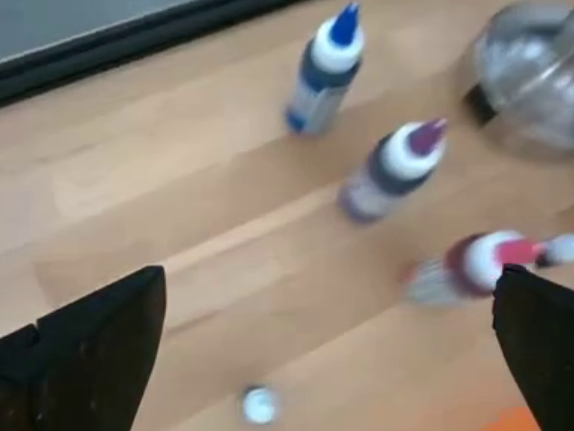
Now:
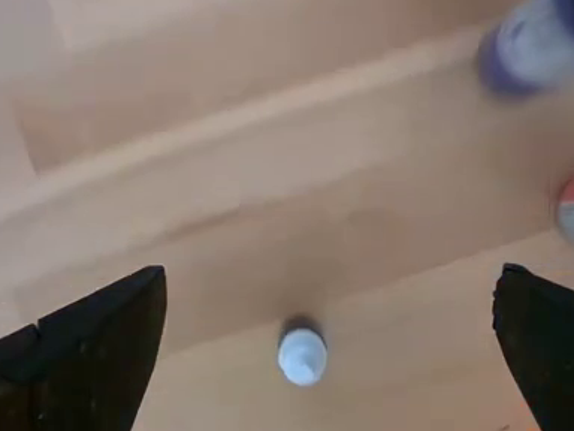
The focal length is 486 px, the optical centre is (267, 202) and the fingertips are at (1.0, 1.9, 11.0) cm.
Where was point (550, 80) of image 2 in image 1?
[381, 211]
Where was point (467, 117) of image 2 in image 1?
[339, 237]
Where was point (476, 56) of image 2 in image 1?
[337, 200]
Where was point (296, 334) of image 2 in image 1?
[254, 392]
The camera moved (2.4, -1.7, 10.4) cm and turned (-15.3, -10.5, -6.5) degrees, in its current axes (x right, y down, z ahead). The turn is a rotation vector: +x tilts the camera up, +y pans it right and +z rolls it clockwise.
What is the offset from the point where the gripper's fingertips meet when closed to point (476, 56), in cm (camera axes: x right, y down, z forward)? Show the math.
In image 1: (337, 200)
Lens distortion: small
Corrected for the turn = (337, 200) rotated by (15.3, 10.5, 6.5) degrees = (444, 78)
Shift in x = 444 − 476 = -32 px
Pixels from centre = 444 − 267 = 177 px
Depth = (focal length × move right − pixels from centre × move ahead) ÷ shift = (486 × 2.4 − 177 × 10.4) ÷ (-32) = (1166.4 − 1840.8) ÷ (-32) = -674.4 ÷ (-32) = 21.1 cm
Right of the camera = (x − centre x) × depth ÷ focal length = (476 − 267) × 21.1 ÷ 486 = 9.1 cm
Down from the camera = (y − centre y) × depth ÷ focal length = (56 − 202) × 21.1 ÷ 486 = -6.3 cm
Offset = (right, down, depth) − fingertips = (9.1, -6.3, 21.1) − (1.0, 1.9, 11.0) = (8.1, -8.2, 10.1) cm
Would closing now pinch that exact spot? no
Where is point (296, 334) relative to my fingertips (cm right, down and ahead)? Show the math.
In image 1: (254, 392)
Lens distortion: small
Corrected for the turn = (254, 392) rotated by (15.3, 10.5, 6.5) degrees = (329, 257)
Shift in y = 257 − 334 = -77 px
Pixels from centre = 257 − 202 = 55 px
Depth = (focal length × move down − pixels from centre × move ahead) ÷ shift = (486 × (-1.7) − 55 × 10.4) ÷ (-77) = (-826.2 − 572) ÷ (-77) = -1398.2 ÷ (-77) = 18.2 cm
Right of the camera = (x − centre x) × depth ÷ focal length = (296 − 267) × 18.2 ÷ 486 = 1.1 cm
Down from the camera = (y − centre y) × depth ÷ focal length = (334 − 202) × 18.2 ÷ 486 = 4.9 cm
Offset = (right, down, depth) − fingertips = (1.1, 4.9, 18.2) − (1.0, 1.9, 11.0) = (0.1, 3.0, 7.2) cm
Would closing now pinch that exact spot? no
